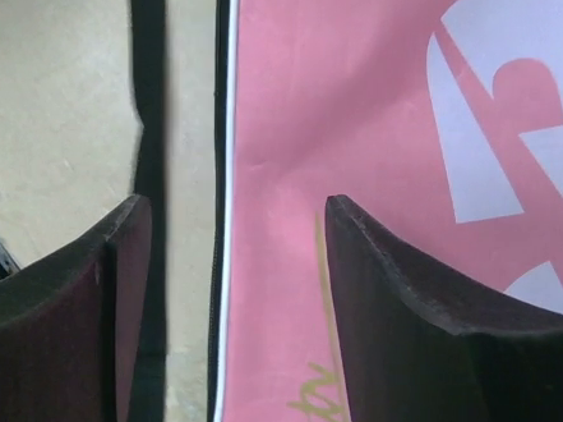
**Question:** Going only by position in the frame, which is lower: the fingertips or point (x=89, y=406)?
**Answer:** point (x=89, y=406)

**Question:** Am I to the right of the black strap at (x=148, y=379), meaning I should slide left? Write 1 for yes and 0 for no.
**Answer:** 1

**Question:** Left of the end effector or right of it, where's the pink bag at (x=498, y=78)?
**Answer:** right

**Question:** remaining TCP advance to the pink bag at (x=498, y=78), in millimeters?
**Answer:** 66

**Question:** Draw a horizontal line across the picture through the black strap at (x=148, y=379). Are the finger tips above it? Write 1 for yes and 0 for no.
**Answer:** 1

